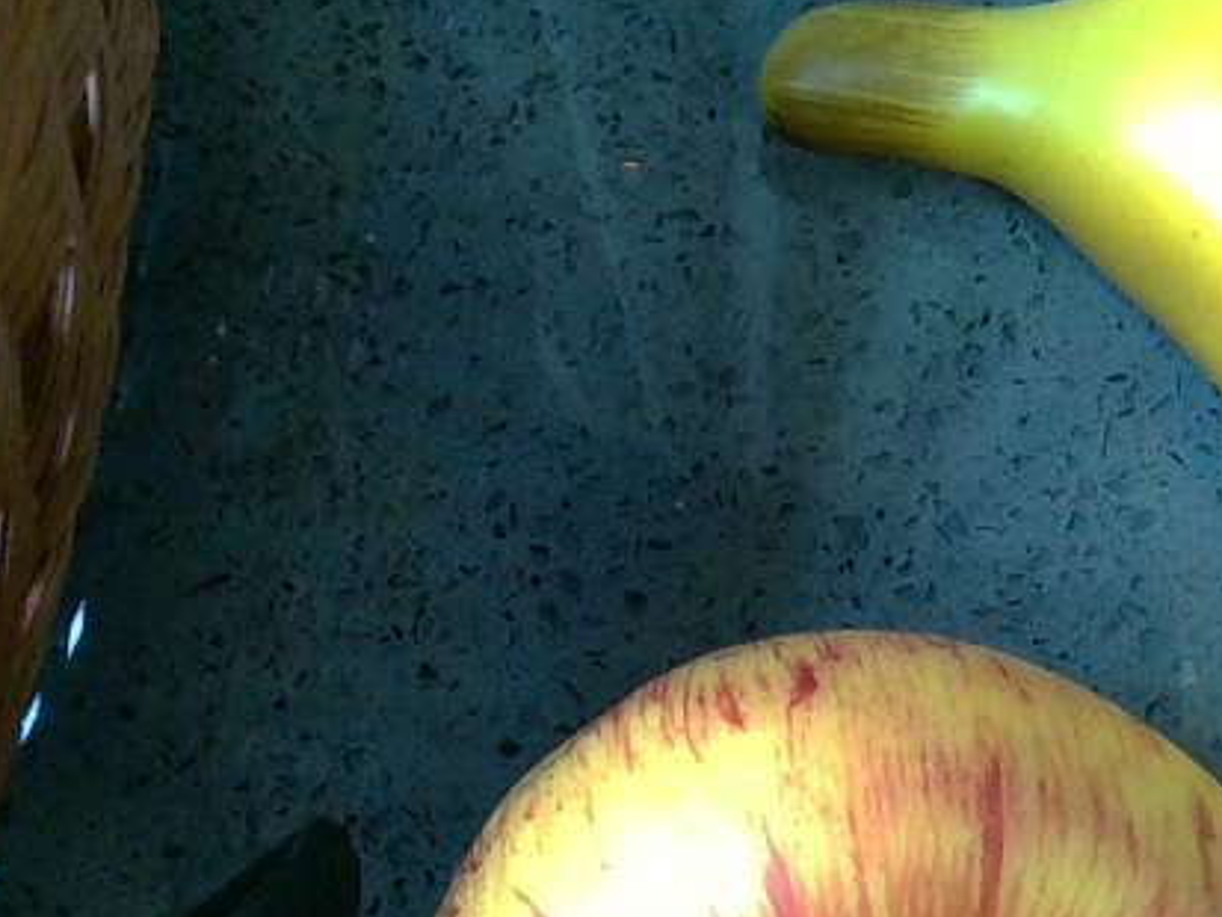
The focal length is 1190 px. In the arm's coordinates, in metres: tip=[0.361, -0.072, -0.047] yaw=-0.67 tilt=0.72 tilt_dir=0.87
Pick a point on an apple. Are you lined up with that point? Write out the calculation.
Apple: pixel (874, 909)
Spot straight below the gripper: (821, 861)
Error right in the image ~ -0.002 m
Error up in the image ~ -0.003 m
Image right, in the arm's axes = (cos(yaw), sin(yaw)) = (cos(-0.67), sin(-0.67)) = (0.784, -0.621)
Image up, in the arm's axes = (-sin(yaw), cos(yaw)) = (0.621, 0.784)
Move = error right * image right + error up * image up = -0.002 * (0.784, -0.621) + (-0.003) * (0.621, 0.784) = (-0.003, -0.001) m
Target = tip + move = (0.361, -0.072) + (-0.003, -0.001) = (0.358, -0.073) m
Length of the move = sqrt((-0.003)**2 + (-0.001)**2) = 0.003 m
Lined up (within 0.02 m)? 0.003 < 0.02, so yes
